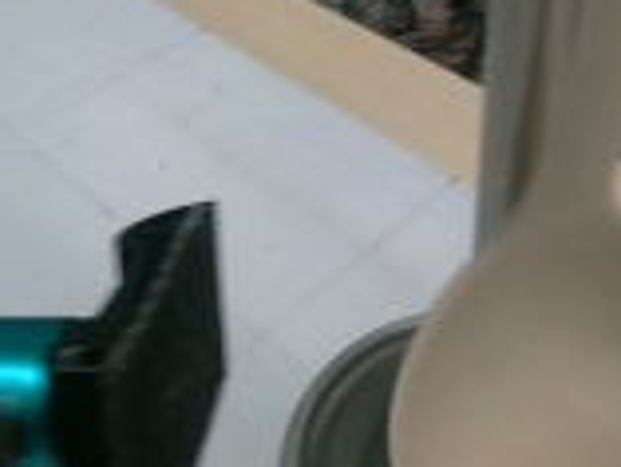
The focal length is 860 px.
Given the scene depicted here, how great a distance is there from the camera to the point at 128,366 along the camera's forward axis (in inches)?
2.88

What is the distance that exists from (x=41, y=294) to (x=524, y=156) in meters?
0.26

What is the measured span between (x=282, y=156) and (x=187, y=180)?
0.05 metres

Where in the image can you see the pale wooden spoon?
[563, 413]

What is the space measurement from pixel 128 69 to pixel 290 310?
0.21m

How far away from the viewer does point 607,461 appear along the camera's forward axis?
8.20 inches

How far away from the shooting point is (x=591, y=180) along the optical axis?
0.19 m

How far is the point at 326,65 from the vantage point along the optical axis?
0.50 meters

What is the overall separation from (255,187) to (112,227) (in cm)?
7.0

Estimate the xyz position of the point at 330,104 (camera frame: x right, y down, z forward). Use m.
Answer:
(0.012, -0.070, 0.470)

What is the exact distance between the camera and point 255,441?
0.33 metres

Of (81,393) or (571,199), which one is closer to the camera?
(81,393)

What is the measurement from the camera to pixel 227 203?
420 mm

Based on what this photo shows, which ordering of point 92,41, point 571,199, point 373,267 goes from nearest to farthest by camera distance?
point 571,199
point 373,267
point 92,41

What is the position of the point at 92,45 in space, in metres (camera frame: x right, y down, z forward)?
(-0.129, -0.112, 0.522)

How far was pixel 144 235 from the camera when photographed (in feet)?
0.31

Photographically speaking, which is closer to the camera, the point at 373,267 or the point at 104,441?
the point at 104,441

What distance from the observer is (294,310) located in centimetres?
37.1
